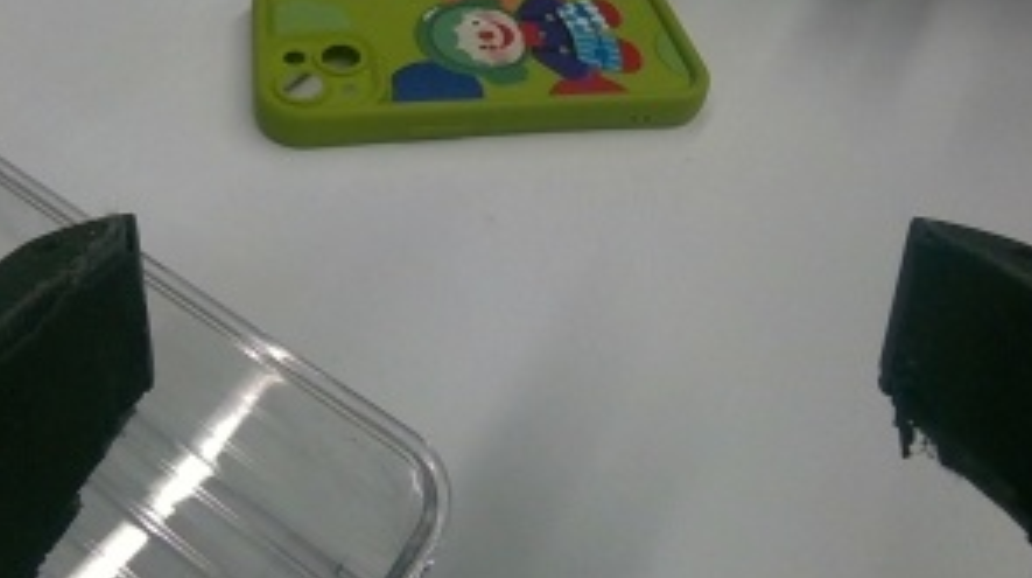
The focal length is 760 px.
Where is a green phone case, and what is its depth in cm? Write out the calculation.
Pixel: (400, 54)
Edges: (253, 60), (693, 51)
Size in the image = sqrt((693 - 253)^2 + (60 - 51)^2) = 440 px
Actual size: about 15.0 cm
Depth = focal length * actual size / size in the image = 760 * 15.0 / 440 = 25.9 cm
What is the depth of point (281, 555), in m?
0.158
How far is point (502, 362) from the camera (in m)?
0.194
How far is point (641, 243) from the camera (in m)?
0.225
